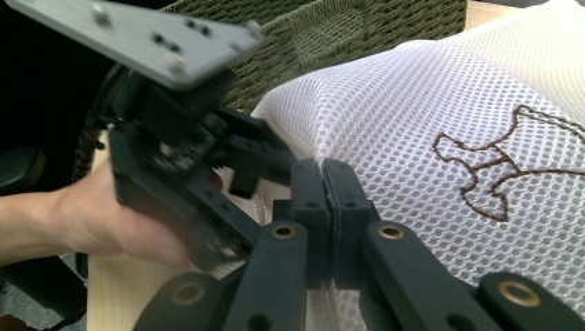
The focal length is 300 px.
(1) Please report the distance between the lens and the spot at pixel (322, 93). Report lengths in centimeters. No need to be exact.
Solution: 16
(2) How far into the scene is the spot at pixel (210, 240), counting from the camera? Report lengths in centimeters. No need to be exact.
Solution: 14
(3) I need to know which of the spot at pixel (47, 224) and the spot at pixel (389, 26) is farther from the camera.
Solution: spot at pixel (389, 26)
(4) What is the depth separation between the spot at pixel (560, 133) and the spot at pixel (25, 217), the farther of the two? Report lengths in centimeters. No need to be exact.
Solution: 4
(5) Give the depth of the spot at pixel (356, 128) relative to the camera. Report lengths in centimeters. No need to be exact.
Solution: 15
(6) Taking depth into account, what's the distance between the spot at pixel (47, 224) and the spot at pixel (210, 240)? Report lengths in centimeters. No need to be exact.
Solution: 13
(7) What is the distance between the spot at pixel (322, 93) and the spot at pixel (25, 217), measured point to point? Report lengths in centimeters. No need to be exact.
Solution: 21
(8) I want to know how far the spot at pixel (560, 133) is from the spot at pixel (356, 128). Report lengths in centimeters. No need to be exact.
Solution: 11
